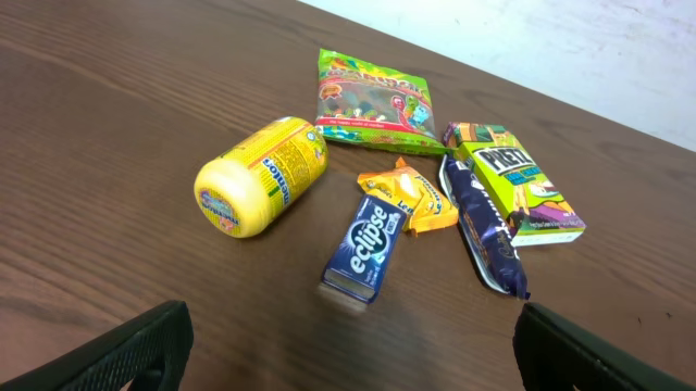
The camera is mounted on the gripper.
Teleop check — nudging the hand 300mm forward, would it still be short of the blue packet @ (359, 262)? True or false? false
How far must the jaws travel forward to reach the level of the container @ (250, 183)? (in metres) About 0.131m.
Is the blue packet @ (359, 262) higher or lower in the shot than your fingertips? The blue packet @ (359, 262) is higher in the shot.
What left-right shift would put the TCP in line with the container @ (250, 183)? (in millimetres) 62mm to the left to line up with the container @ (250, 183).
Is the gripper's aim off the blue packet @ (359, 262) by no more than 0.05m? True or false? false
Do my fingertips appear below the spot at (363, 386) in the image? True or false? False.
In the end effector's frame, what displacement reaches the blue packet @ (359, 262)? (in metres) The hand-frame displacement from the fingertips to the blue packet @ (359, 262) is 0.006m to the right, 0.073m down and 0.124m forward.
